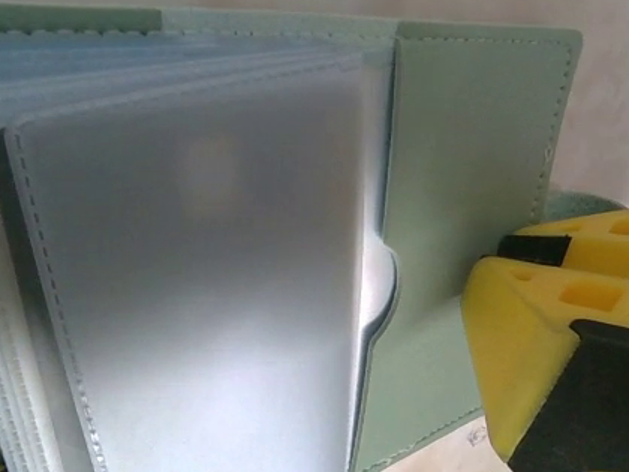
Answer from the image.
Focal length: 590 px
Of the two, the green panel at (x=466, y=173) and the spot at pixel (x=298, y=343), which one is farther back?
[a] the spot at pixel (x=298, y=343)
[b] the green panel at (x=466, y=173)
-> [b] the green panel at (x=466, y=173)
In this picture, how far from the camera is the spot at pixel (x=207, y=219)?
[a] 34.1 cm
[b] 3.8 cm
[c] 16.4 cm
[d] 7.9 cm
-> [d] 7.9 cm
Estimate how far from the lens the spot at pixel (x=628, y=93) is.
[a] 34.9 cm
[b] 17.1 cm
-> [b] 17.1 cm
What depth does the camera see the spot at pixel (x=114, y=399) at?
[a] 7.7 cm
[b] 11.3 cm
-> [a] 7.7 cm
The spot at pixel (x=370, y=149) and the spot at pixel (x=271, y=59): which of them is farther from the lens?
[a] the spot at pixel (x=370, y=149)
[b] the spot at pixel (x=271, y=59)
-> [a] the spot at pixel (x=370, y=149)
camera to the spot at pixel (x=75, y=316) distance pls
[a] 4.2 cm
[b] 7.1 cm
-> [b] 7.1 cm
